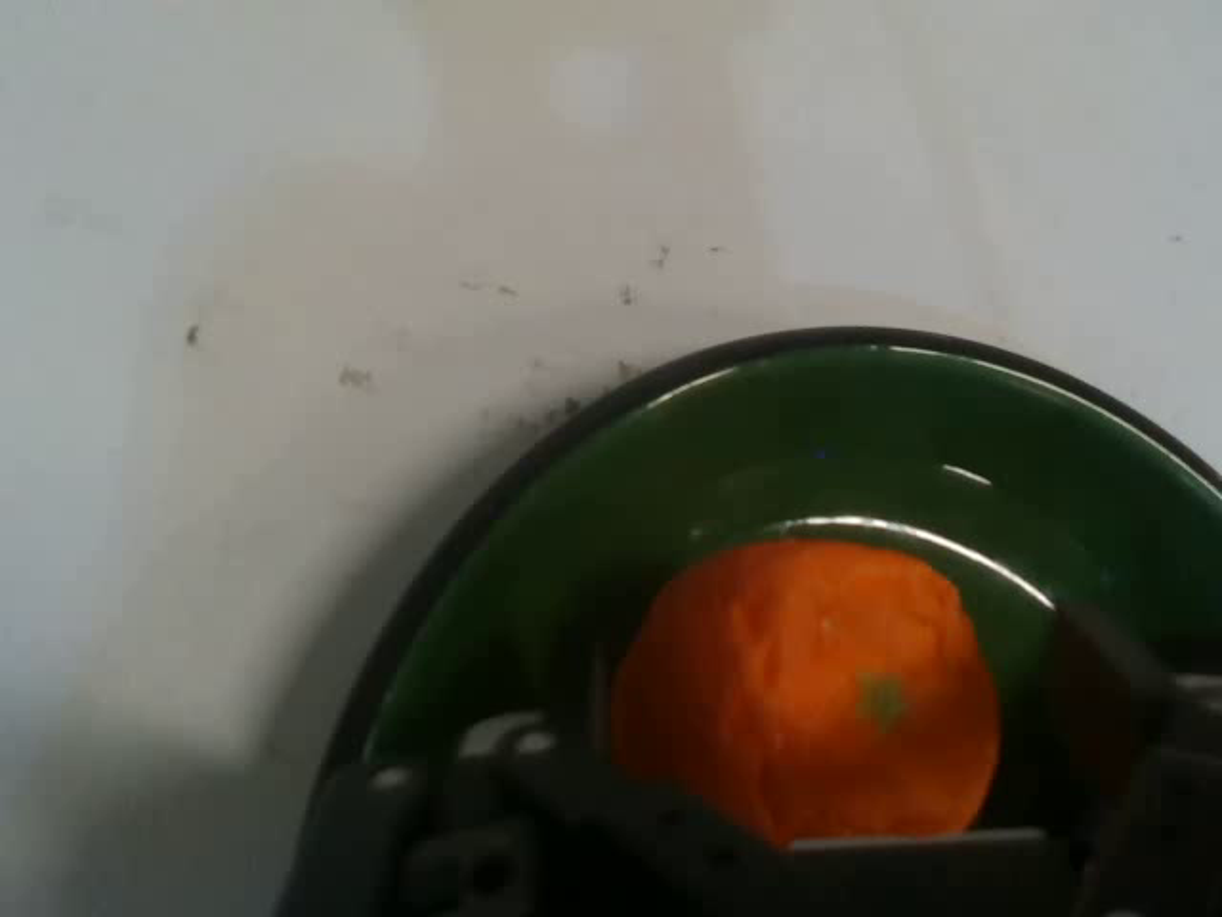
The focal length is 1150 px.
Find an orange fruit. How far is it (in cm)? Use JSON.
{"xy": [804, 682], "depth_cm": 17.1}
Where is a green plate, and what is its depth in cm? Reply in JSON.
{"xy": [961, 453], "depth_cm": 23.9}
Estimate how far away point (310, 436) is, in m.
0.213
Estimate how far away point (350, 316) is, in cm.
22.2
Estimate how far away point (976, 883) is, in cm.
10.6
